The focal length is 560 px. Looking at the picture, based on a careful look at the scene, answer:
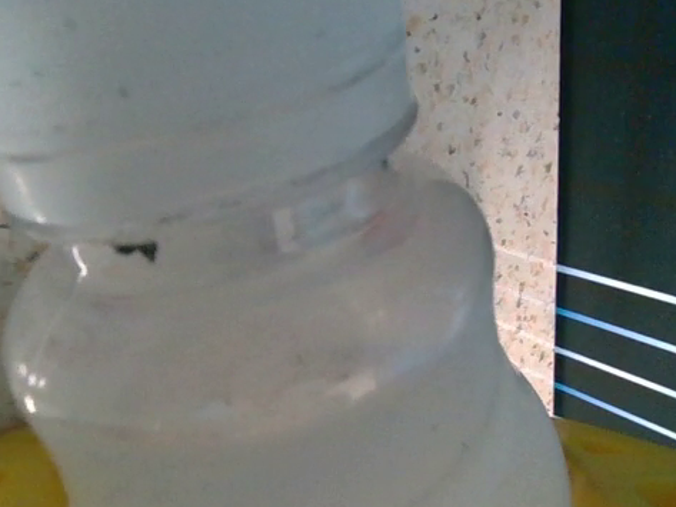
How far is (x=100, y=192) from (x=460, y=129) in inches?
3.45

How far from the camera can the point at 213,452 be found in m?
0.06

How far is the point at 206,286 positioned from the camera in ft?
0.25

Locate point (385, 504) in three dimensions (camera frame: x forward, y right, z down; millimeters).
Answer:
(66, 6, 30)

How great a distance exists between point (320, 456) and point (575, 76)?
0.14 metres

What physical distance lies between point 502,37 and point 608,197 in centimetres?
6.4

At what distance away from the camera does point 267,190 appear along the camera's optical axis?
0.08 meters

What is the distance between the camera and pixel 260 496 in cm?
6.4

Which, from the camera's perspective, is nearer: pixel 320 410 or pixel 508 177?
pixel 320 410

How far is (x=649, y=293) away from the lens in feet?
0.57

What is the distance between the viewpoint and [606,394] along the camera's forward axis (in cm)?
20.4

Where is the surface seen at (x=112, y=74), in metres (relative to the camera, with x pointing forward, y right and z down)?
(0.067, -0.028, -0.022)

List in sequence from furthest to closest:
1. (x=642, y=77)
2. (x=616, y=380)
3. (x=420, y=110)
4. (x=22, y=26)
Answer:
(x=616, y=380) > (x=642, y=77) > (x=420, y=110) > (x=22, y=26)

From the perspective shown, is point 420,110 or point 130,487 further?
point 420,110

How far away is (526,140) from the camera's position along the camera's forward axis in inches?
6.07

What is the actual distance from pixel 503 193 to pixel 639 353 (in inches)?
3.16

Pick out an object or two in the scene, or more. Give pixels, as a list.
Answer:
- pale bottle (287, 370)

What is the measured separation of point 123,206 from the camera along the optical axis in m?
0.07
